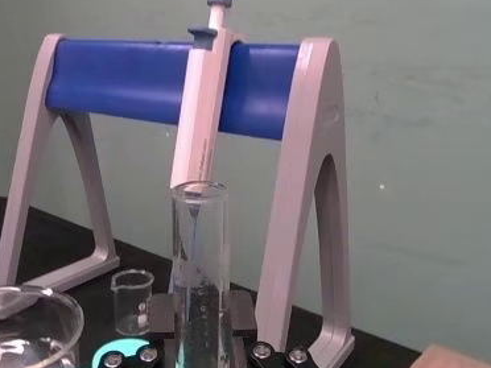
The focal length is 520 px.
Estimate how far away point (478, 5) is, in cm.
62.6
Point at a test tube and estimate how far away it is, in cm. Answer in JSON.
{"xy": [199, 289], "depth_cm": 15.2}
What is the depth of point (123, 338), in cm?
48.2
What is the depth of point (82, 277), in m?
0.580
